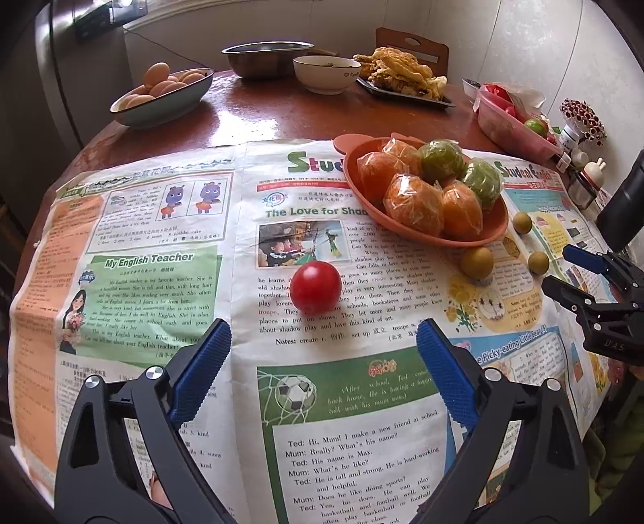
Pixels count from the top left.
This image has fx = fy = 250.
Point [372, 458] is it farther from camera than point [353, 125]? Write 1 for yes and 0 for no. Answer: 0
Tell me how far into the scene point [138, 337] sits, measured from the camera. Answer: The depth is 11.6 centimeters.
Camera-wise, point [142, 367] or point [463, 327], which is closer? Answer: The closer one is point [142, 367].
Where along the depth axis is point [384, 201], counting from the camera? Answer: The camera is 17.0 centimeters from point [384, 201].
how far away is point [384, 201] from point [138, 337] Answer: Best guess: 18.8 centimeters.
